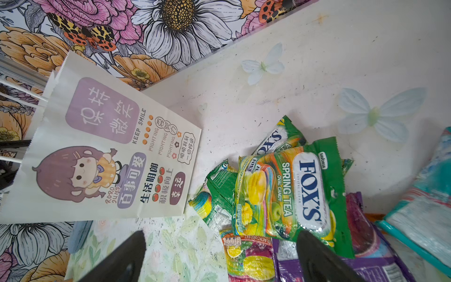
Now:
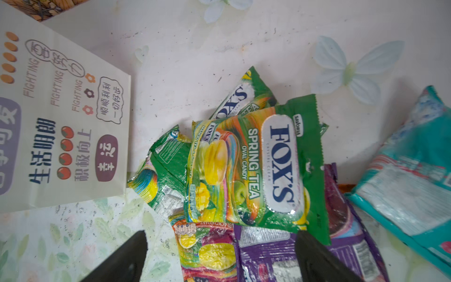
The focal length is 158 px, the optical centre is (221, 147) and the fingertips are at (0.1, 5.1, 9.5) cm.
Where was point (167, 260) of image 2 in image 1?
[215, 272]
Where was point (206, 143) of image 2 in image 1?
[250, 173]
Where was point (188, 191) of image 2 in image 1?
[236, 210]
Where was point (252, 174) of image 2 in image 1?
[286, 197]
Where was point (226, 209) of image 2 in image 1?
[266, 224]
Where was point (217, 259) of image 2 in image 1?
[258, 270]
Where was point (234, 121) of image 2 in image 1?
[271, 157]
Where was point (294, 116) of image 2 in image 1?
[319, 153]
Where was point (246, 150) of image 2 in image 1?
[280, 179]
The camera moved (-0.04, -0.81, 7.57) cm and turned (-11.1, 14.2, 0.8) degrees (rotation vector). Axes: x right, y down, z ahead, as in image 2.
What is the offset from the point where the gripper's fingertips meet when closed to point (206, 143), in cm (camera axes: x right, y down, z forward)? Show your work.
In image 1: (250, 173)
Lens distortion: small
With the camera's turn undone = (250, 173) rotated by (11.1, -14.2, -0.8) degrees = (210, 142)
Disparity in x = 210 - 206 = 4 px, too small to triangulate
Depth: about 20.1 cm
Right of the camera = (x - centre x) * depth / focal length = (206 - 221) * 20.1 / 158 = -1.9 cm
Down from the camera = (y - centre y) * depth / focal length = (143 - 147) * 20.1 / 158 = -0.5 cm
From the fingertips = (right, down, depth) - fingertips = (-1.9, -0.5, 20.1) - (0.1, 5.1, 9.5) = (-2.0, -5.6, 10.6) cm
Would closing now pinch that exact spot? no
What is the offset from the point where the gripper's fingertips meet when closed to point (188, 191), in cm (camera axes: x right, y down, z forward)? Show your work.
In image 1: (236, 210)
Lens distortion: small, but non-square pixels can throw off triangulation
Depth: about 20.9 cm
Right of the camera: about -4.3 cm
Down from the camera: about 5.5 cm
From the fingertips = (right, down, depth) - fingertips = (-4.3, 5.5, 20.9) - (0.1, 5.1, 9.5) = (-4.4, 0.4, 11.4) cm
Would closing now pinch that exact spot? no
